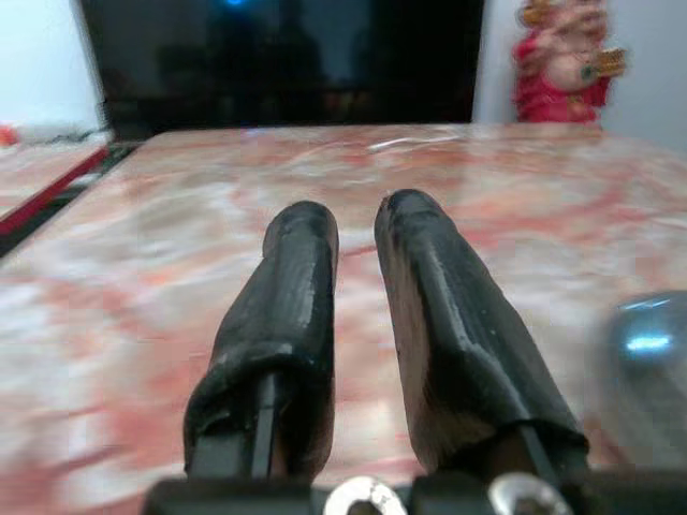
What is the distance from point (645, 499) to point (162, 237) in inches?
16.60

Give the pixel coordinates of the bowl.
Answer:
(651, 342)

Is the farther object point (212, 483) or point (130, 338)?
point (130, 338)

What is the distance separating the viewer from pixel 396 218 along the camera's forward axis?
0.088 metres

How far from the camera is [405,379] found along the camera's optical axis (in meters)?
0.078

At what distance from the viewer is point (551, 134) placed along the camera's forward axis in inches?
32.39

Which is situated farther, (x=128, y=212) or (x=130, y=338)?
(x=128, y=212)

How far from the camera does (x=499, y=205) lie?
0.466 meters

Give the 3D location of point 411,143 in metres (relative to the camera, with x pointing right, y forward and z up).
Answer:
(0.120, 0.750, 0.198)

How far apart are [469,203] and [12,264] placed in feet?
1.463

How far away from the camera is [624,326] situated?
219 millimetres

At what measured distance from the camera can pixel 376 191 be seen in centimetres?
50.8

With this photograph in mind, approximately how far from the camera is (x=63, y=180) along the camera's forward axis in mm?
671

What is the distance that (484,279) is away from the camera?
7.1cm

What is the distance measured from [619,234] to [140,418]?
1.368 feet

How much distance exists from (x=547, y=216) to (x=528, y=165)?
19.5cm

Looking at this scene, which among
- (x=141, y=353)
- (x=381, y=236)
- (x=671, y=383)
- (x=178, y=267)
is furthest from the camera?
(x=178, y=267)

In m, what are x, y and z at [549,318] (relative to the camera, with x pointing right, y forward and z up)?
(0.138, 0.287, -0.041)
